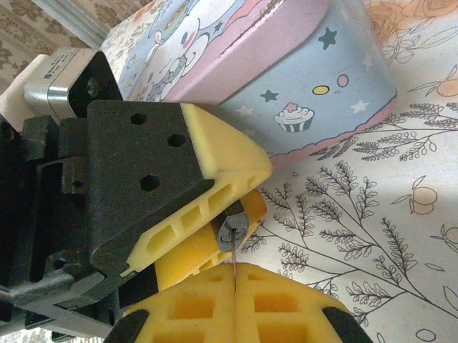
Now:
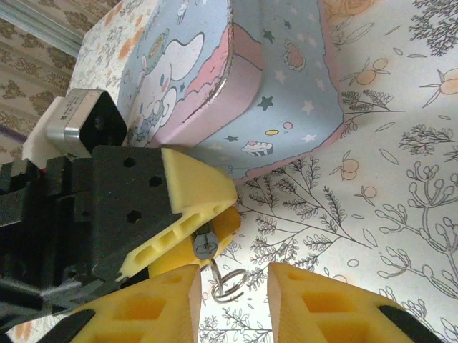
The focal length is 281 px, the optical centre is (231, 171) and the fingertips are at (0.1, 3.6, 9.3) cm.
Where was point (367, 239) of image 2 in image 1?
[450, 303]
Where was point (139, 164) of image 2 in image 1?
[151, 121]
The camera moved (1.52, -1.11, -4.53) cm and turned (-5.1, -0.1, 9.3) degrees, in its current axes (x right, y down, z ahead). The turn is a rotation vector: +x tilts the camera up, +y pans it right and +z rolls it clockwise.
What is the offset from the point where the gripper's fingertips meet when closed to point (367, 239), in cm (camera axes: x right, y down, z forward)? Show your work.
Same point in image 1: (450, 303)
Lens distortion: small
With the camera's turn undone = (450, 303) rotated by (5.1, 0.1, -9.3) degrees = (460, 238)
Disparity in x = 460 - 367 = 93 px
Pixels from centre = 460 - 231 = 229 px
Depth = (focal length * move right - pixels from centre * move ahead) / disparity = (281 * 1.52 - 229 * (-4.53)) / 93 = (427.12 - (-1037.37)) / 93 = 1464.49 / 93 = 15.7 cm
Right of the camera ≈ 7.8 cm
Down from the camera ≈ 3.9 cm
Offset = (right, down, depth) - fingertips = (7.8, 3.9, 15.7) - (0.1, 3.6, 9.3) = (7.7, 0.3, 6.4) cm
Is that point where the fingertips would close? no
